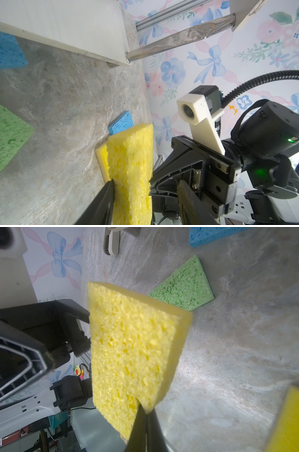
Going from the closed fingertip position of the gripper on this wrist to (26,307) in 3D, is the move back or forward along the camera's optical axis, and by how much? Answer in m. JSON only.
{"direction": "forward", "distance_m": 0.027}

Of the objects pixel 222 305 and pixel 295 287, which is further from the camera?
pixel 222 305

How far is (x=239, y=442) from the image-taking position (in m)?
0.193

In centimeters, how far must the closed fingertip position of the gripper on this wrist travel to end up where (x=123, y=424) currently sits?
2.4

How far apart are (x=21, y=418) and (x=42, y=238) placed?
1.805ft

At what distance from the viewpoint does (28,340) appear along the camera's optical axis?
0.247ft

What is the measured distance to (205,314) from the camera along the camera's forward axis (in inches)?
8.19

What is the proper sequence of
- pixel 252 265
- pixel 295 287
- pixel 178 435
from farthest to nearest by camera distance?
pixel 178 435
pixel 252 265
pixel 295 287

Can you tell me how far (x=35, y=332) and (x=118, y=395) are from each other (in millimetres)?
114

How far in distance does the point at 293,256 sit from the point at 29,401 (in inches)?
21.90

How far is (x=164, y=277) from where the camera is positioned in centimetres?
25.6

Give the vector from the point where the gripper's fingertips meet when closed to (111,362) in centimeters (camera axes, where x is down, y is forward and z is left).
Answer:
(-3.4, 0.1, 2.6)

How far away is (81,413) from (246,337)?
784 mm

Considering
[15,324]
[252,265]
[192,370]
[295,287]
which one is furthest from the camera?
[192,370]

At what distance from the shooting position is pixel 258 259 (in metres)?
0.161

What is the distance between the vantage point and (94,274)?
17.49 inches

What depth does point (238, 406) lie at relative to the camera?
19.0 cm

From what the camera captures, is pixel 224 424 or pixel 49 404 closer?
pixel 224 424

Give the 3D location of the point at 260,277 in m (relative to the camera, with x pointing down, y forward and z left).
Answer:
(-0.073, 0.162, -0.139)

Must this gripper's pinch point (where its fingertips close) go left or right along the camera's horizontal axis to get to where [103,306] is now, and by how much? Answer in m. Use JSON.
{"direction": "left", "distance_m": 0.029}

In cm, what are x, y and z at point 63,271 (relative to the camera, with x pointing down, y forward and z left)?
(-26.9, 51.9, 36.2)

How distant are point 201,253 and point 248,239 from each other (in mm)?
60

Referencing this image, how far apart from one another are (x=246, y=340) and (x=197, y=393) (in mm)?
114

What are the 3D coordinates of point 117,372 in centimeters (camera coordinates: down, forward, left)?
(2.3, 9.4, 2.4)

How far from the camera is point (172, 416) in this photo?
0.272 metres

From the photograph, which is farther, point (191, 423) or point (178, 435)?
point (178, 435)

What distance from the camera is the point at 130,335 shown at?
0.079 meters
